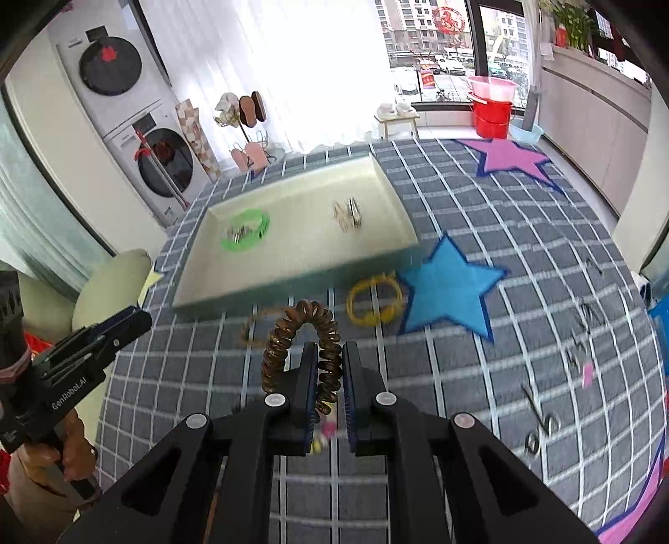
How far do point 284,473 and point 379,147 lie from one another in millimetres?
501

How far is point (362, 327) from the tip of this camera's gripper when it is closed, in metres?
0.105

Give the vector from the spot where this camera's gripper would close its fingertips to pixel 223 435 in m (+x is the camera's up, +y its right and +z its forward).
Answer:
(-0.007, -0.032, -0.068)

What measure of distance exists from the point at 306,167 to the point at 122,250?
0.882 metres

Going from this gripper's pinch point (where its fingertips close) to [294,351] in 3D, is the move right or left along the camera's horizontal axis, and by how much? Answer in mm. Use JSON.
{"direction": "left", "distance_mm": 32}

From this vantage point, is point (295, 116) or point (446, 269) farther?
point (295, 116)

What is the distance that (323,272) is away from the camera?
9.45 inches

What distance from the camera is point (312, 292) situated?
265 millimetres

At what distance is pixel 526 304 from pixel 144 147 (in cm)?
146.8

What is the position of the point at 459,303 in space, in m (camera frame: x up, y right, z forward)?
(-0.017, 0.122, 0.216)

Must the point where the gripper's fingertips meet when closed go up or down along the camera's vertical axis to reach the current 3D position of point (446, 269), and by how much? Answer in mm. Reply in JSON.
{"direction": "up", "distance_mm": 53}

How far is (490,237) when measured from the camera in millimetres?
247

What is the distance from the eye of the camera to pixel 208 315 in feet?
0.924

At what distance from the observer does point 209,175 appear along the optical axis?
1744 millimetres

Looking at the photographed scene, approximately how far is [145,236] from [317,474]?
116.3cm

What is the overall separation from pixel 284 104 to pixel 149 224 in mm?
1249

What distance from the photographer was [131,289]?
53.2 centimetres

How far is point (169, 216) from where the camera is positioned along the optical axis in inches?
53.19

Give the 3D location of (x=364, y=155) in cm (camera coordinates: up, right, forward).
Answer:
(19.8, 5.6, 35.5)

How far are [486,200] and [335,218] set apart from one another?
207 millimetres

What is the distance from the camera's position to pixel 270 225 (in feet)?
1.152

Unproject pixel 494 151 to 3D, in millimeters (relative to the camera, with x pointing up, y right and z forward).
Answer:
(241, 301, 344)

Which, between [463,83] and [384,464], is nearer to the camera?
[384,464]

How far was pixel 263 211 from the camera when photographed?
1.239ft

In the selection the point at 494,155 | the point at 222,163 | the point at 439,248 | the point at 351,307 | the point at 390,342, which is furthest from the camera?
the point at 222,163

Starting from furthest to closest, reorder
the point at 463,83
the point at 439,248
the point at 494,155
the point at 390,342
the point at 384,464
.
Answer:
the point at 463,83, the point at 494,155, the point at 439,248, the point at 390,342, the point at 384,464

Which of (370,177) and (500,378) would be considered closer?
(500,378)
